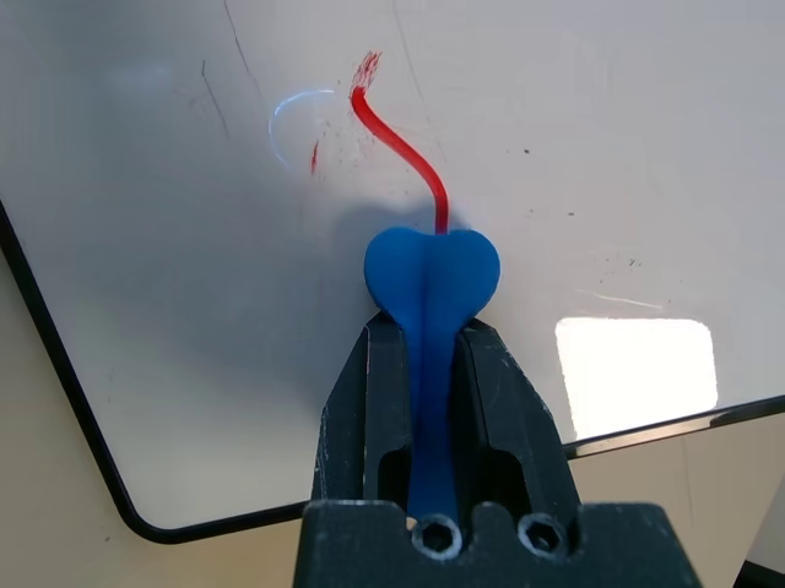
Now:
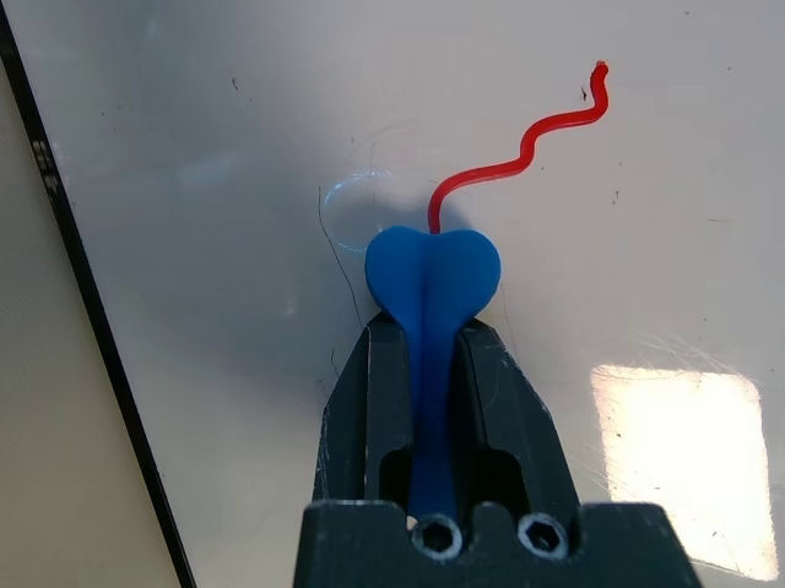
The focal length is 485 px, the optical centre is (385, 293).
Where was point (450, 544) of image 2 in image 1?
on the gripper
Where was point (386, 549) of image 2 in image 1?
on the gripper
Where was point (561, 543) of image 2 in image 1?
on the gripper
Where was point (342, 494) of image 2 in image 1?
on the gripper
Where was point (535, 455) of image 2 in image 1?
on the gripper
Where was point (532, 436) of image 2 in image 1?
on the gripper
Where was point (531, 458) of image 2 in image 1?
on the gripper
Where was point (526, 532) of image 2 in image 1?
on the gripper
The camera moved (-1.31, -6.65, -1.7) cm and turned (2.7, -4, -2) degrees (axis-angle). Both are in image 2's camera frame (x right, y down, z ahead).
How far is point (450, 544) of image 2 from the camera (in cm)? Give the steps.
Same point in image 1: it moves with the camera, so can't triangulate
Estimated depth ~ 6.3 cm
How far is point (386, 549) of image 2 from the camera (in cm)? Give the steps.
Same point in image 1: it moves with the camera, so can't triangulate
Estimated depth ~ 5.9 cm
